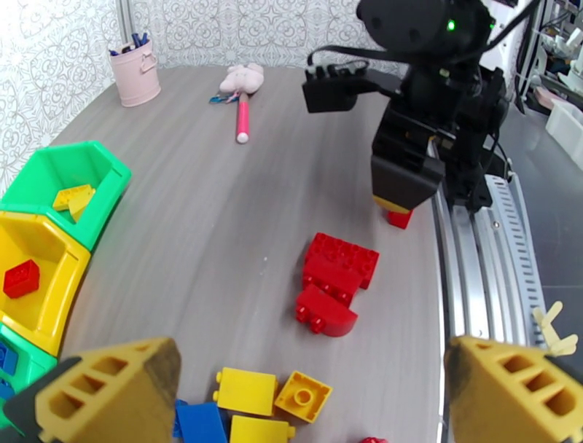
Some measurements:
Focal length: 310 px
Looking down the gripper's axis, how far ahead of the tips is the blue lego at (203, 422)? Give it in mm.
19

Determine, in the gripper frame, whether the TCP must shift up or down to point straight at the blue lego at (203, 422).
down

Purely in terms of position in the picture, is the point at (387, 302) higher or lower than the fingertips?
higher

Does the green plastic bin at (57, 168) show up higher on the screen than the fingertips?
yes

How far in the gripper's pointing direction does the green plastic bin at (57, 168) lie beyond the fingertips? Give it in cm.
25.1

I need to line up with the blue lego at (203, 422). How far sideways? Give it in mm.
left by 72

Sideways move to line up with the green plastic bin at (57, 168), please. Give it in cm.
left by 35.2

